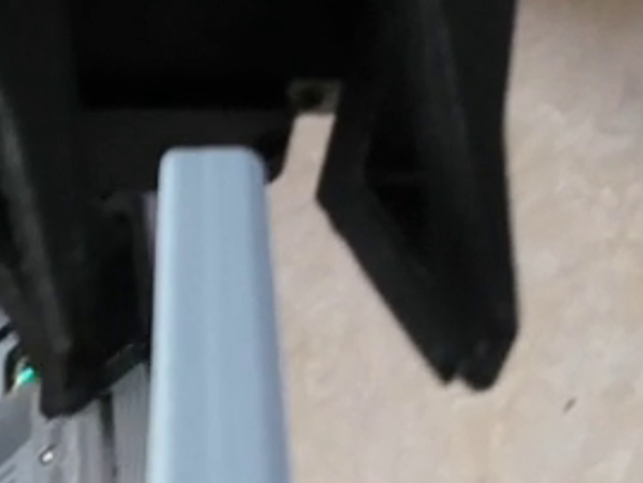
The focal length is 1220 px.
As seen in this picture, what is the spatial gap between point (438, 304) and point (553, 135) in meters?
0.29

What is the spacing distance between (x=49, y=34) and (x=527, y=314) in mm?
275

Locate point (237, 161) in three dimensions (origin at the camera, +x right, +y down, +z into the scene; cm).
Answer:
(-0.9, -0.9, 13.6)

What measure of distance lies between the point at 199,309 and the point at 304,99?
0.12 m

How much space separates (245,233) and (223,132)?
0.311 ft

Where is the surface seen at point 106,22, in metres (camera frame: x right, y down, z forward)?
(-0.036, -0.037, 0.201)

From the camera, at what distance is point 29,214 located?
0.486 ft

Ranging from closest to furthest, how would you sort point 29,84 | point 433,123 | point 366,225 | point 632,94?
point 29,84 → point 433,123 → point 366,225 → point 632,94

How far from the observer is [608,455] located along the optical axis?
34.6 centimetres

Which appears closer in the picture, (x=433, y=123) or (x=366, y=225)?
(x=433, y=123)

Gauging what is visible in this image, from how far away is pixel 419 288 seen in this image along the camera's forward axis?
0.19 meters

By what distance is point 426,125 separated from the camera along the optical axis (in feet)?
0.60

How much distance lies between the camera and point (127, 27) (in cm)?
20.3

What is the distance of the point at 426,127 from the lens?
0.18 m

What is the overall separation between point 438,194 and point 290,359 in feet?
1.01

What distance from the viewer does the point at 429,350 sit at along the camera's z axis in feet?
0.60

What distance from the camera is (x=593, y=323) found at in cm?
38.3

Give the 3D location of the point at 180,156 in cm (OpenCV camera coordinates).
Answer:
(-1.6, -1.0, 13.6)

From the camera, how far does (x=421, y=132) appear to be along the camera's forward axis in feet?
0.61

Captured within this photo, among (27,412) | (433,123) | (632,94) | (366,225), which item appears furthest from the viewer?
(27,412)

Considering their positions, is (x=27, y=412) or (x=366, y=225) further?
(x=27, y=412)

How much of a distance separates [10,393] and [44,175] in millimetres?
503
